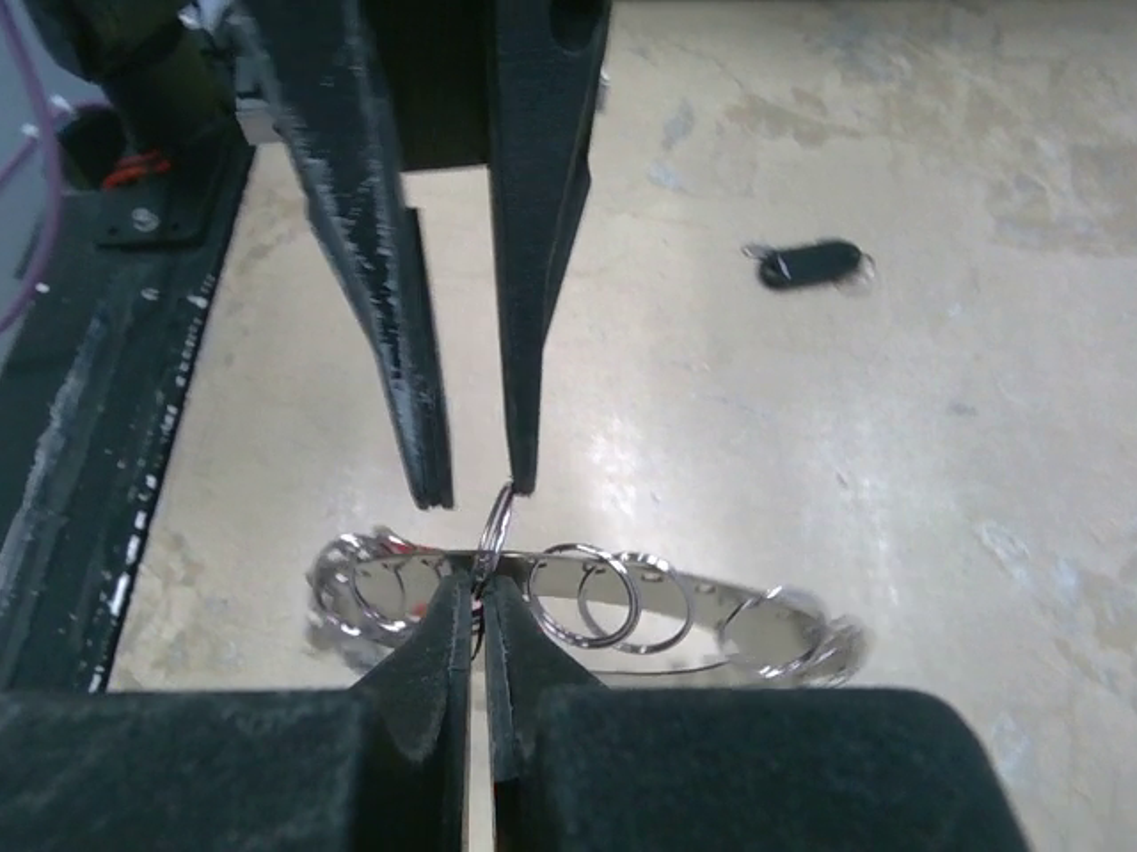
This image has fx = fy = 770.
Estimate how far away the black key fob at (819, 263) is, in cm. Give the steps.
True size ≈ 4.9 cm
Edge pixels: (759, 269), (863, 259)
Size in pixels = √((863 - 759)² + (269 - 259)²) = 104 px
Distance = focal length · true size / size in pixels = 770 · 4.9 / 104 = 36.3 cm
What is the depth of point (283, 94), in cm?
11.5
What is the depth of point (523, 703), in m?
0.083
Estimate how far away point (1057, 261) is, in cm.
35.7
